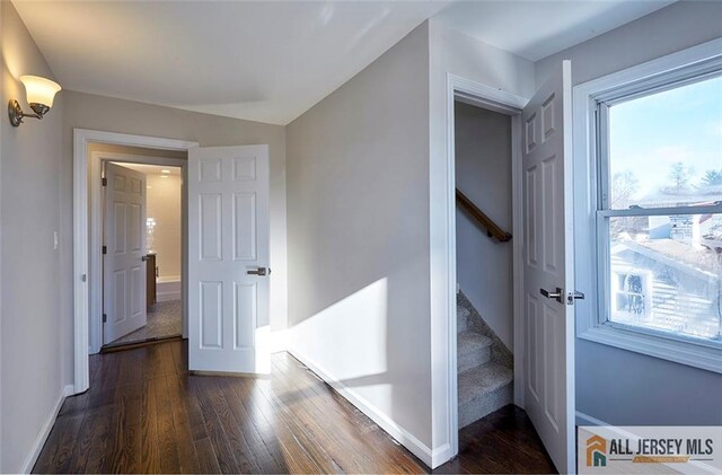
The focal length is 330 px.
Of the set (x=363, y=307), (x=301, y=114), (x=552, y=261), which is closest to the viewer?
(x=552, y=261)

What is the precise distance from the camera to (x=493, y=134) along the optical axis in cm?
251

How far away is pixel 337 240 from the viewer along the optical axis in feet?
8.47

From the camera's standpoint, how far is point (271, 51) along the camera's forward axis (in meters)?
2.07

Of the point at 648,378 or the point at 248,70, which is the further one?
the point at 248,70

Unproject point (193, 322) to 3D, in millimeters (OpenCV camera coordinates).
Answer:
(-1511, 763, 2961)

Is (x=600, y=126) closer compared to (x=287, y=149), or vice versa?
(x=600, y=126)

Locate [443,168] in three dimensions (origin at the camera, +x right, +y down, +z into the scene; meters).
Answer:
(0.45, -0.37, 1.78)

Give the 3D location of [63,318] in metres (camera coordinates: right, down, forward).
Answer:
(-2.23, 0.61, 2.46)

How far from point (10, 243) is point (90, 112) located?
1.62 m

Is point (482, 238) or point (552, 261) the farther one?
point (482, 238)

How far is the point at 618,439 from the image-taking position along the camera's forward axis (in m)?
1.87

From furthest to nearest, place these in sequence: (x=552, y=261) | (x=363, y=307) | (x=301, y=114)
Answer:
(x=301, y=114) → (x=363, y=307) → (x=552, y=261)

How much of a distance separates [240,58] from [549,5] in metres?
1.81

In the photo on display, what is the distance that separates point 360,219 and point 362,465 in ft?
4.77

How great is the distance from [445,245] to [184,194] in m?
3.30

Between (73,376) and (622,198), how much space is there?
403cm

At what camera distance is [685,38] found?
5.34 ft

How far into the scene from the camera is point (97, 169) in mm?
3373

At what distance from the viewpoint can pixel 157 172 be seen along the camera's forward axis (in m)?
5.95

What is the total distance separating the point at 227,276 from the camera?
9.68 feet

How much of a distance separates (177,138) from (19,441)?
236cm

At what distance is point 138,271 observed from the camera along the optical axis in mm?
4102
